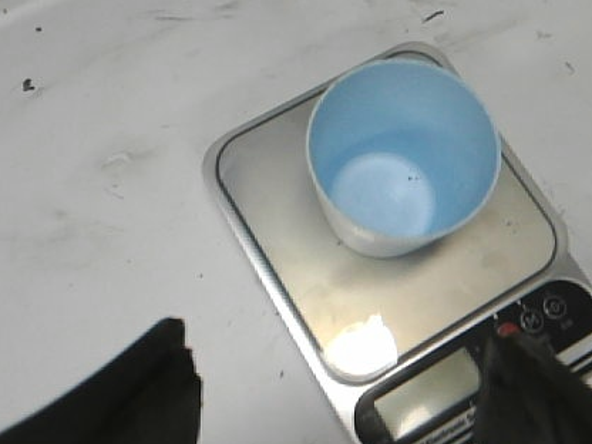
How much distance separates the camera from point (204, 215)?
38.5cm

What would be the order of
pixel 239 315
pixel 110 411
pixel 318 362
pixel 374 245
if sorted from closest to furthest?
pixel 110 411, pixel 374 245, pixel 318 362, pixel 239 315

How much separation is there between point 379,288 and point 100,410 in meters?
0.257

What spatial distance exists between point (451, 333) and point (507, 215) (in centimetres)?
6.6

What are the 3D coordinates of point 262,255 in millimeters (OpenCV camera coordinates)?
(-16, 16, 342)

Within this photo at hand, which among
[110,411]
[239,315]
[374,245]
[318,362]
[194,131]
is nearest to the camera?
[110,411]

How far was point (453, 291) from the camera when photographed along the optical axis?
33.7 cm

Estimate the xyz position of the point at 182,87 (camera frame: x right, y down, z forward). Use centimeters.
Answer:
(-6.4, -7.7, 40.5)

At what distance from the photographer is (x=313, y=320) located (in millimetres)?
333

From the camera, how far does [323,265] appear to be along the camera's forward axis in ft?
1.112

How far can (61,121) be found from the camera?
0.400 m

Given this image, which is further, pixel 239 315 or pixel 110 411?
pixel 239 315

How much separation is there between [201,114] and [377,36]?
11.4cm

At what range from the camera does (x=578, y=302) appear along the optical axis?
351 mm

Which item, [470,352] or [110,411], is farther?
[470,352]

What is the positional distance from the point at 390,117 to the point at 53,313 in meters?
0.200

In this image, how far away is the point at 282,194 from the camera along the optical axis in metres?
0.347

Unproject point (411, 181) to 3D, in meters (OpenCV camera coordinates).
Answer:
(0.058, -0.020, 0.347)

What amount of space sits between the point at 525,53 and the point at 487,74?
28mm

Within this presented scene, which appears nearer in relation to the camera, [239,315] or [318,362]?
[318,362]

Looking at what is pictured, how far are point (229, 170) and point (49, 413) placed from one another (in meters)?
0.269

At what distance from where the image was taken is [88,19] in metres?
0.416

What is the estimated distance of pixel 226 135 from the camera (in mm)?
354
